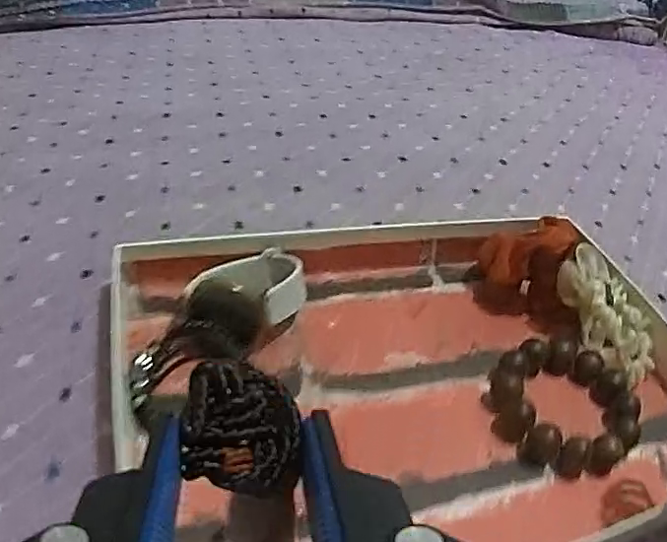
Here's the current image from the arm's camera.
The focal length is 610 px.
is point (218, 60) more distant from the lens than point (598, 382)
Yes
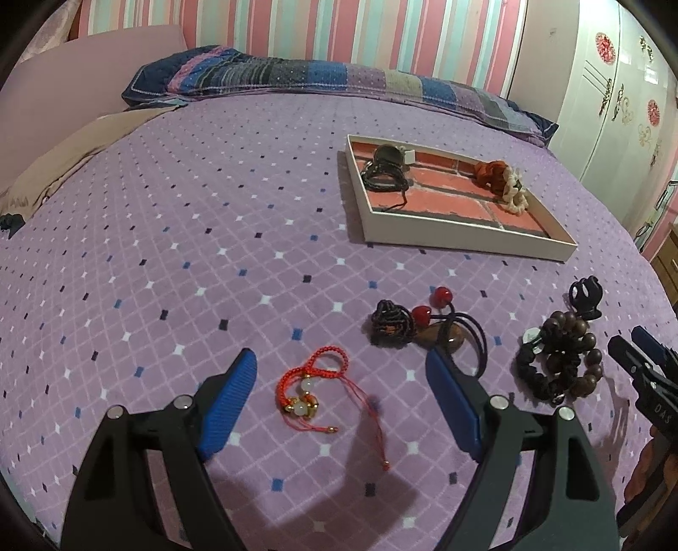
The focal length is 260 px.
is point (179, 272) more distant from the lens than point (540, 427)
Yes
